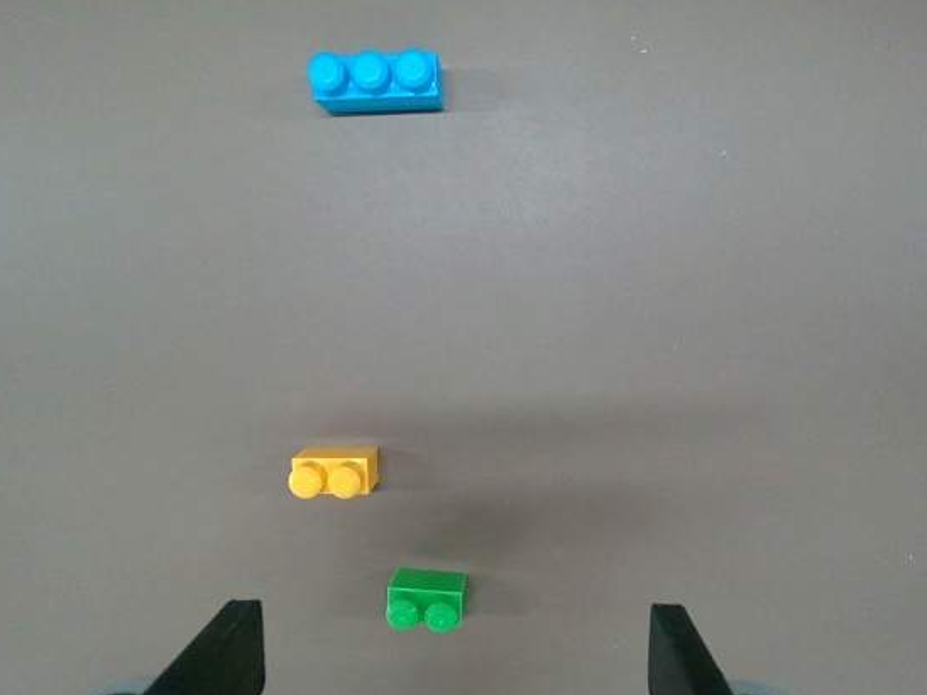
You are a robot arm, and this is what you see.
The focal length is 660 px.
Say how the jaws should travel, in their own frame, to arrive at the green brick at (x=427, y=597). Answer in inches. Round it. The hand-frame displacement from the fingertips to the green brick at (x=427, y=597) is 2 inches left, 6 inches down and 14 inches forward.
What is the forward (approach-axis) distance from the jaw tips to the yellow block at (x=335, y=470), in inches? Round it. 14 inches ahead.
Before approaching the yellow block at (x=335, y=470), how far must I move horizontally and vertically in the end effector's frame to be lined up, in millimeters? It's 120 millimeters left and 47 millimeters down in the gripper's frame.
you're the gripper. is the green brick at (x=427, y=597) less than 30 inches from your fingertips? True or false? true
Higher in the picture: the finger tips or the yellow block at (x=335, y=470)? In the picture, the yellow block at (x=335, y=470) appears higher than the finger tips.
